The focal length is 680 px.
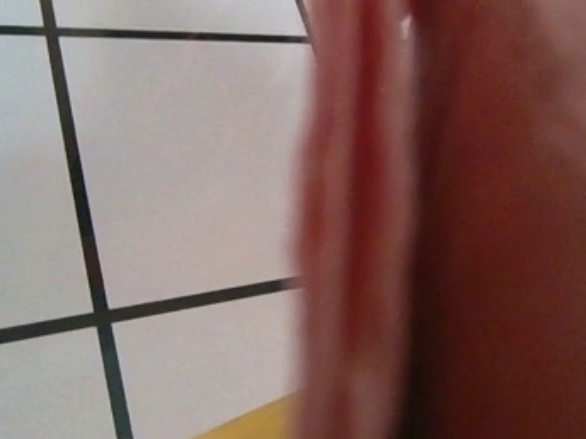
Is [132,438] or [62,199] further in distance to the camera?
[62,199]

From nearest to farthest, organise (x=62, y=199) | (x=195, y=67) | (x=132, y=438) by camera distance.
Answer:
(x=132, y=438), (x=62, y=199), (x=195, y=67)

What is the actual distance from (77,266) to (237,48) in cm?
10.5

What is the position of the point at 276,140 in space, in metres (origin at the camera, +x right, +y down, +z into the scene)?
(-0.005, -0.029, 0.243)

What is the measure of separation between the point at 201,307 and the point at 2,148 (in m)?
0.074

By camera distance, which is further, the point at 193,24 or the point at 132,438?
the point at 193,24

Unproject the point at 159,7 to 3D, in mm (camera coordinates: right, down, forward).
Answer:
(-49, -79, 251)

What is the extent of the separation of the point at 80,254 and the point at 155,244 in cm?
2.1

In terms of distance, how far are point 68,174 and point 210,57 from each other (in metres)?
0.071

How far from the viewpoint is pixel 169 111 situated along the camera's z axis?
232mm

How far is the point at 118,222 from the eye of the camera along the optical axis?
208 mm

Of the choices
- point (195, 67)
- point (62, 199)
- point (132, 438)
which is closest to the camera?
point (132, 438)

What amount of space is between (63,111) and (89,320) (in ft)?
0.224

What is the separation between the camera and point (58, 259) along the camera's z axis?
19.7cm

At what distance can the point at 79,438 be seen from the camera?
17.9 centimetres

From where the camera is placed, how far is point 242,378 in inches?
7.88

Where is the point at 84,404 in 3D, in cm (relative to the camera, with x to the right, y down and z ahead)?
(-5.2, 4.7, 18.3)

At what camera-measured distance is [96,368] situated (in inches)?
7.39

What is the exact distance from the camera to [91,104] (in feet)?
0.731

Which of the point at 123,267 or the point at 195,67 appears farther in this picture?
the point at 195,67

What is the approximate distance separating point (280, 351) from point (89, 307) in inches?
2.19

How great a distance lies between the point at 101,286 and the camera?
0.649ft

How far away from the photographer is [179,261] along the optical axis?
0.209m
